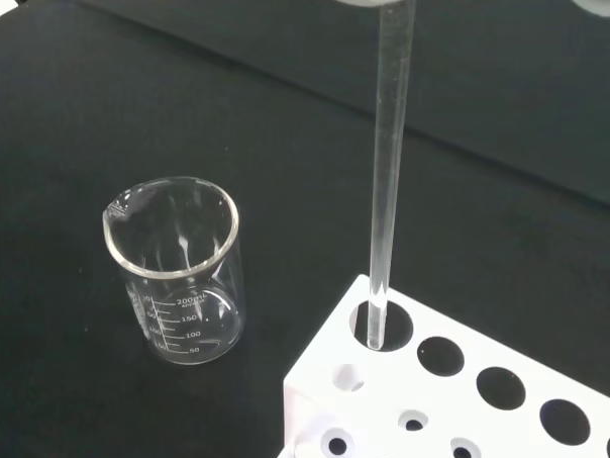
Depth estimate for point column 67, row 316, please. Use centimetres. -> About 40.1 cm.
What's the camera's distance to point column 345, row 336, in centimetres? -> 29.0 cm or so.
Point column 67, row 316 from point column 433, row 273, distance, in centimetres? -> About 24.5 cm apart.
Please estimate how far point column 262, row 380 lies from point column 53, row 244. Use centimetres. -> They're about 18.5 cm apart.
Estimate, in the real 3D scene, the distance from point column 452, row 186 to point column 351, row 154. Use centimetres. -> The distance is about 8.5 cm.
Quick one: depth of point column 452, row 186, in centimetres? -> Close to 48.2 cm.
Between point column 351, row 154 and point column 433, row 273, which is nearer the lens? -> Point column 433, row 273, it seems.
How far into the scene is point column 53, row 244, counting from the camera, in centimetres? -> 44.0 cm or so.
